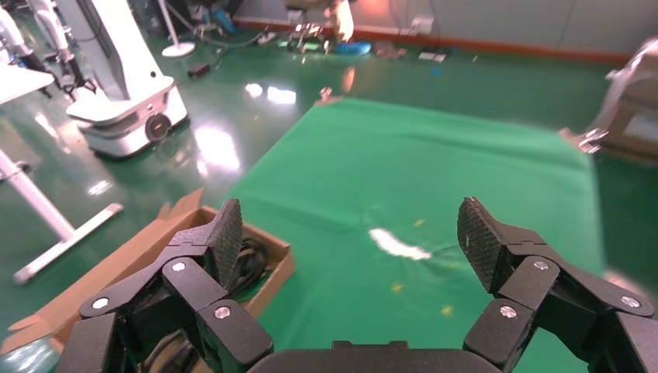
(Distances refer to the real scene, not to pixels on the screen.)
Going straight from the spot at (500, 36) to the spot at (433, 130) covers 2.58 m.
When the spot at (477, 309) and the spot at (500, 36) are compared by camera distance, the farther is the spot at (500, 36).
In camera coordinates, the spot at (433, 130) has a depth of 0.72 m.
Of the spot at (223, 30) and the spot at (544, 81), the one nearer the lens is the spot at (544, 81).
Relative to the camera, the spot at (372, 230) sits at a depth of 0.54 m.
